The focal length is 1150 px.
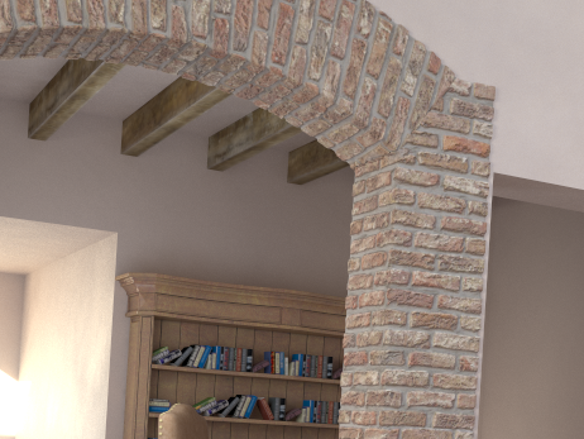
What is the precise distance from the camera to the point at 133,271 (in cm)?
708

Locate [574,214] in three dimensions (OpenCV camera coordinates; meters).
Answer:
(1.80, -0.04, 7.29)

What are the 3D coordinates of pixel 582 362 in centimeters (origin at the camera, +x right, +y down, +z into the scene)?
(180, 87, 697)

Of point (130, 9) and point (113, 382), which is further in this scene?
point (113, 382)

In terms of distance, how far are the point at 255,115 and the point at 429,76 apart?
84.3 inches

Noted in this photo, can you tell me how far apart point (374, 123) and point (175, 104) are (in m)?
1.93

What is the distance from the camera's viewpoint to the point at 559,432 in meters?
7.07

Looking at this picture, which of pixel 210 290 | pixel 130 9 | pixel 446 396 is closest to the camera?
pixel 130 9

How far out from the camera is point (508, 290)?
7854 mm

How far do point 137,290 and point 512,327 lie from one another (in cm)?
258

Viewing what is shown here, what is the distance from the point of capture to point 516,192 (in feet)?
16.6

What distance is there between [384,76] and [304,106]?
33 centimetres

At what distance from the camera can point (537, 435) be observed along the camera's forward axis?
727cm

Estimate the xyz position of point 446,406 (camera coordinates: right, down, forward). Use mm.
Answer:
(612, 736, 4485)

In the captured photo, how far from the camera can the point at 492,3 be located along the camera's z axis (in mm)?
4825

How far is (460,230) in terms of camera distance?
461 cm

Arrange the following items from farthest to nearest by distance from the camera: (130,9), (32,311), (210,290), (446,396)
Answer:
(32,311), (210,290), (446,396), (130,9)

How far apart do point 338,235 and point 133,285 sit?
1495 mm

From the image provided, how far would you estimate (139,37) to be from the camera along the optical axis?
13.9ft

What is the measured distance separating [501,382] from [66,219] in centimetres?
306

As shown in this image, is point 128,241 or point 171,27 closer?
point 171,27

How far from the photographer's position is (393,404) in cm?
439

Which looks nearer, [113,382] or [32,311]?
[113,382]
